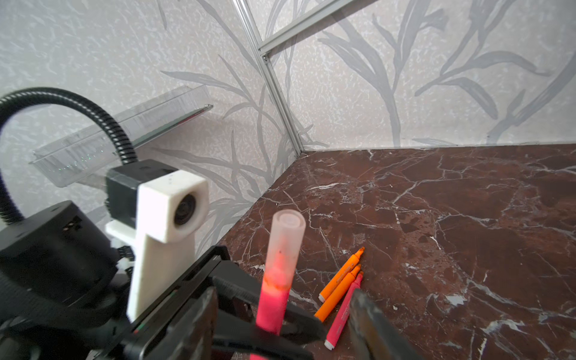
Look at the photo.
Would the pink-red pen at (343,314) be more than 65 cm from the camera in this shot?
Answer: No
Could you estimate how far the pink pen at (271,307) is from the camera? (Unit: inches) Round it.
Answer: 4 in
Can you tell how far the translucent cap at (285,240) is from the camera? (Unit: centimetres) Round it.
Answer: 9 cm
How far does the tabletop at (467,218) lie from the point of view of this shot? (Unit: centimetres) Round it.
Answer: 35 cm
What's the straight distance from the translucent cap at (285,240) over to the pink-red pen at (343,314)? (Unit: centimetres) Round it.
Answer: 29 cm
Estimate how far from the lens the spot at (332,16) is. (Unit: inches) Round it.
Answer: 21 in
